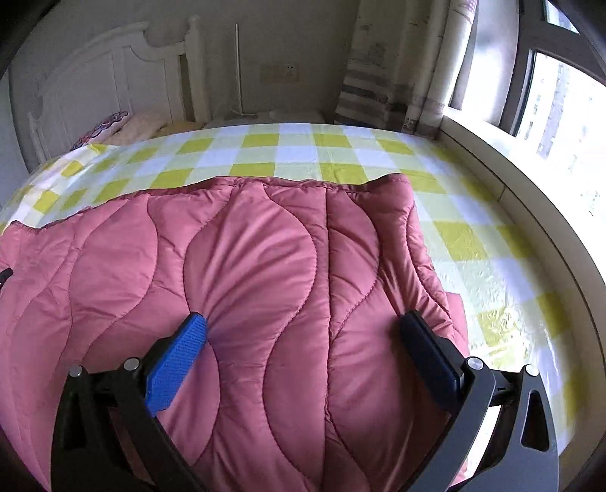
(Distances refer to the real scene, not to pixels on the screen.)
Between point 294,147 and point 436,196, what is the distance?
0.683ft

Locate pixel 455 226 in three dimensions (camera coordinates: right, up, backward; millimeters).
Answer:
(164, 25, -217)

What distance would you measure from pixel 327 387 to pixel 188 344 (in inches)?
2.60

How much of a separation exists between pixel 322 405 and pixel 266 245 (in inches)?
3.66

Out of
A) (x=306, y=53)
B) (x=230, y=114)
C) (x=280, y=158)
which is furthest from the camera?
(x=230, y=114)

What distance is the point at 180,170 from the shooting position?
0.904ft

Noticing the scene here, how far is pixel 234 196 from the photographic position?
0.164m

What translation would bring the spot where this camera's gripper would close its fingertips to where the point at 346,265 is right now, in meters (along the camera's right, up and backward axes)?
(0.023, 0.028, -0.001)

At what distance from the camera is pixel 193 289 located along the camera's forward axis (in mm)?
123

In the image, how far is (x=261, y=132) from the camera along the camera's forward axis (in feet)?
1.179

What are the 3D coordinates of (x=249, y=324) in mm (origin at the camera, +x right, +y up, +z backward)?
(-27, -37, -109)

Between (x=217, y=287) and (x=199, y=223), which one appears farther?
(x=199, y=223)

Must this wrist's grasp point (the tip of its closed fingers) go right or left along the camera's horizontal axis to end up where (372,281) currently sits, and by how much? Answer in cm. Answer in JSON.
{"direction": "right", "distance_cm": 3.7}

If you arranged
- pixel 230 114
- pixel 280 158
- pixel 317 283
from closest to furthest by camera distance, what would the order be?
pixel 317 283 < pixel 280 158 < pixel 230 114

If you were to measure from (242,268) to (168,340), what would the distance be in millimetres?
60

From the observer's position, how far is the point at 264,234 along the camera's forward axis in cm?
14.3

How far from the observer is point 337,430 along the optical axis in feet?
0.262

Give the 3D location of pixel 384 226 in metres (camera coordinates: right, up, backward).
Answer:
(0.052, 0.015, -0.145)

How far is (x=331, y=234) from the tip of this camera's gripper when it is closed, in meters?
0.051

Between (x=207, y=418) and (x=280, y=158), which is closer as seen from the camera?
(x=207, y=418)

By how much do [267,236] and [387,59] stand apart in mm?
805

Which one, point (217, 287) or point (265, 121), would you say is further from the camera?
point (265, 121)

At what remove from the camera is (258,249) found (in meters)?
0.136

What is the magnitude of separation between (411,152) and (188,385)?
41.1cm

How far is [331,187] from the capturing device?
17.8 cm

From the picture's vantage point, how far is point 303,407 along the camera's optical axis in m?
0.085

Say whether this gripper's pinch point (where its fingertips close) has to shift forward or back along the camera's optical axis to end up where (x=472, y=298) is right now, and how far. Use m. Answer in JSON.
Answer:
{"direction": "forward", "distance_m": 0.029}
